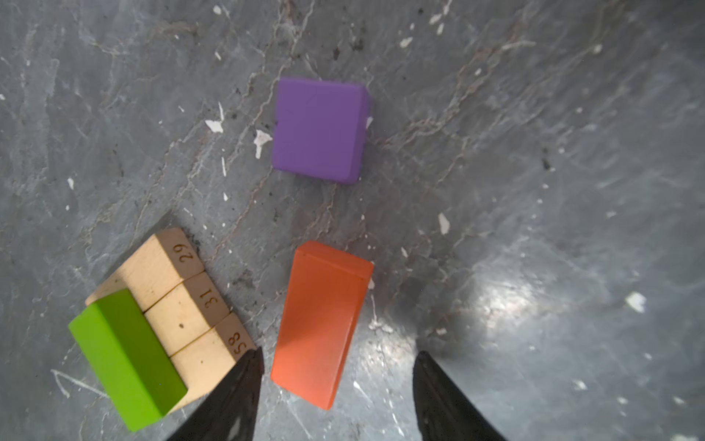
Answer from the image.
(1) closer to camera: the green slab at (126, 355) or pixel (565, 170)?
A: pixel (565, 170)
B: the green slab at (126, 355)
Solution: A
(2) How far away from the viewer does the purple cube at (320, 128) sit?
A: 0.08 m
B: 0.04 m
C: 0.15 m
Solution: A
(3) I want to know how far the orange-red slab at (324, 324) is from the camera.
A: 0.04 m
B: 0.10 m
C: 0.21 m
D: 0.45 m
Solution: B
(4) From the camera's viewpoint, is pixel (122, 26) closer in than pixel (546, 144)?
A: Yes
B: No
Solution: B
(5) please estimate depth for pixel (331, 264)
A: 0.04 m
B: 0.06 m
C: 0.09 m
Solution: C
(6) What's the distance to pixel (109, 38) from the camera position?
A: 0.12 m
B: 0.08 m
Solution: A
(7) Give me the depth of pixel (234, 380).
A: 0.11 m
B: 0.07 m
Solution: B
(8) Give me the range from the camera to pixel (381, 70).
A: 0.30 m
B: 0.16 m
C: 0.56 m
D: 0.09 m
Solution: D
